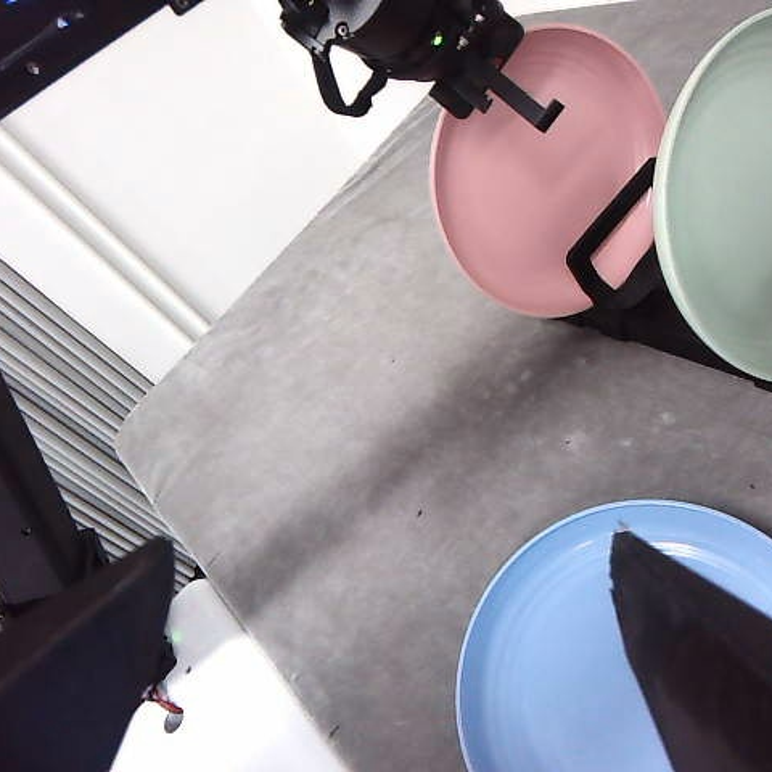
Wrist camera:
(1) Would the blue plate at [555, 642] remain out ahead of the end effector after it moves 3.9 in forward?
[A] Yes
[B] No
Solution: [A]
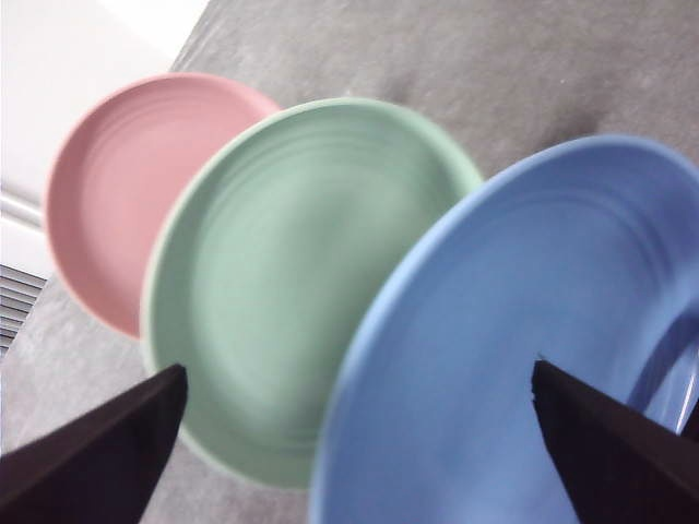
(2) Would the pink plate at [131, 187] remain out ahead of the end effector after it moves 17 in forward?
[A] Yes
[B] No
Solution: [B]
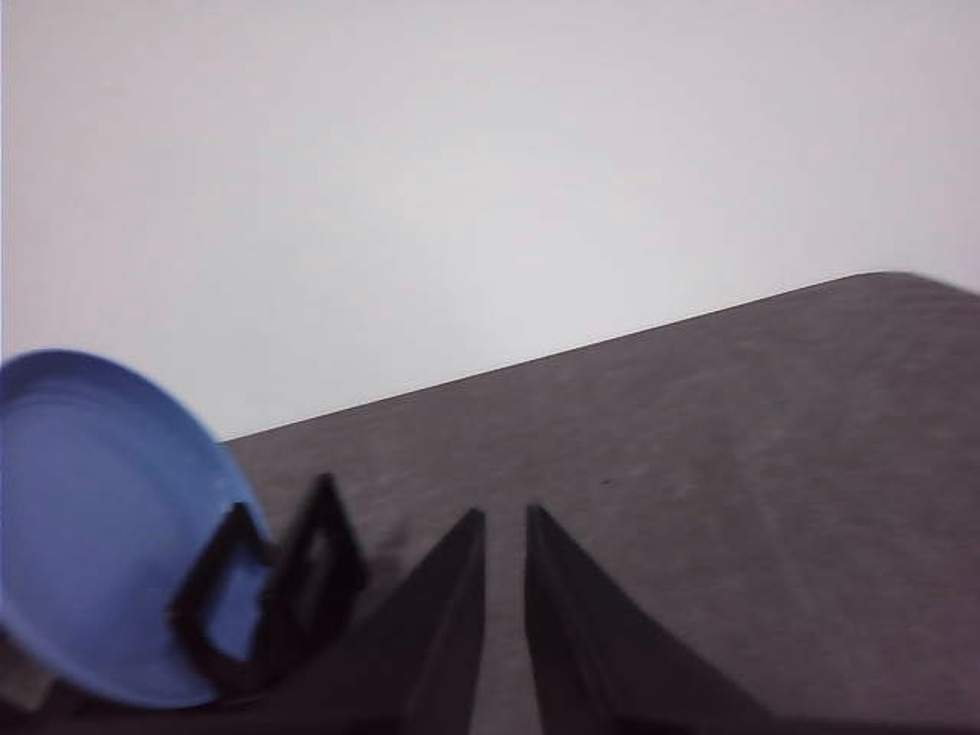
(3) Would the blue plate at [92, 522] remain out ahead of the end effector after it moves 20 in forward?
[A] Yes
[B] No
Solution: [B]
